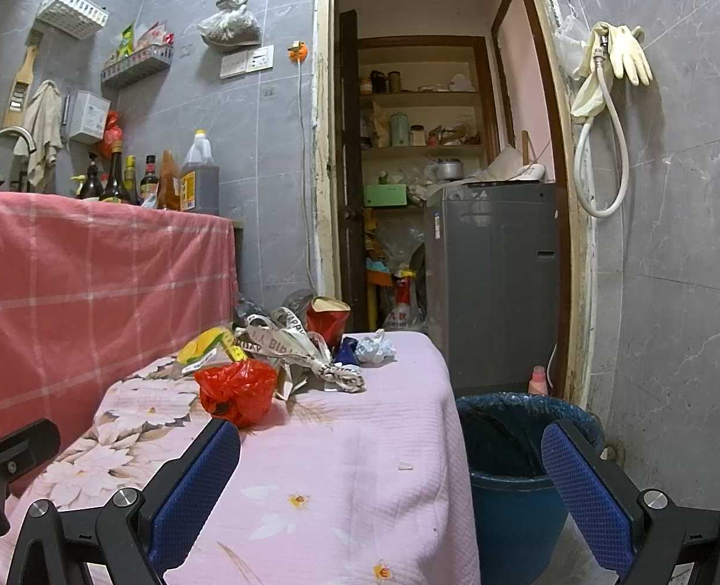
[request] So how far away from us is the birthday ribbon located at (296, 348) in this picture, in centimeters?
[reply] 38.0cm
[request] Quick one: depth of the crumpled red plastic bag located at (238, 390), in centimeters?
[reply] 29.6cm
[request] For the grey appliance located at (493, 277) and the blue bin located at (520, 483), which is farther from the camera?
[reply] the grey appliance
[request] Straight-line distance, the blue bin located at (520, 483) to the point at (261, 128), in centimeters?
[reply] 99.2cm
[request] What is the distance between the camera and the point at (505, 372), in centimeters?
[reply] 128.0cm
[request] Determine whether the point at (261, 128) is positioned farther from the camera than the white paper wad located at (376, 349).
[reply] yes
